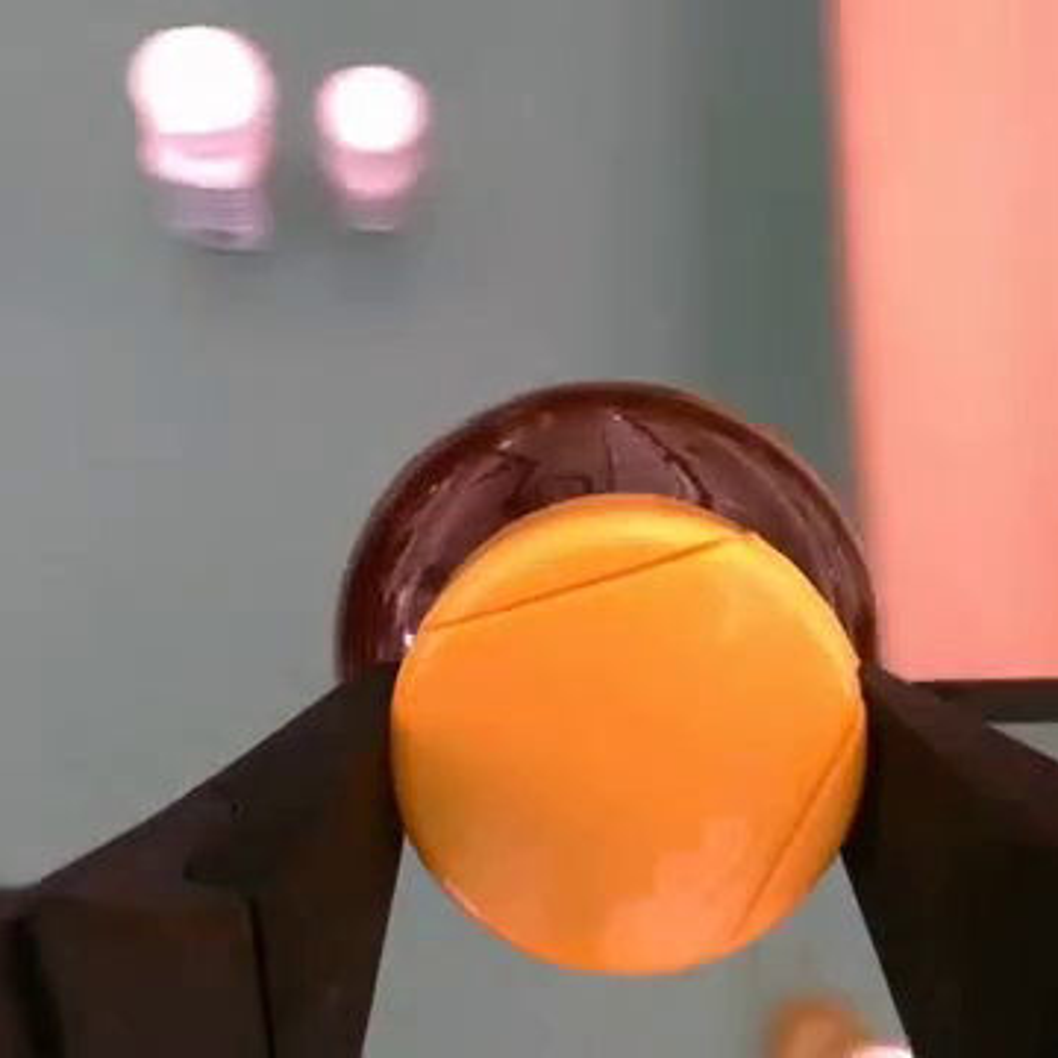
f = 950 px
> The white vial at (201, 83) would vanish from the frame earliest under a pan in which direction, left or right?
right
> Would shifting the white vial to the right, in the camera's view, reduce its clearance from the yellow cap at (633, 703)?
yes
> Picture a shutter sliding up over the image from the bottom. Which gets covered first: the white vial or the yellow cap at (633, 703)?
the yellow cap
> Would it be accurate to say the white vial is farther from the camera than the yellow cap at (633, 703)?
yes
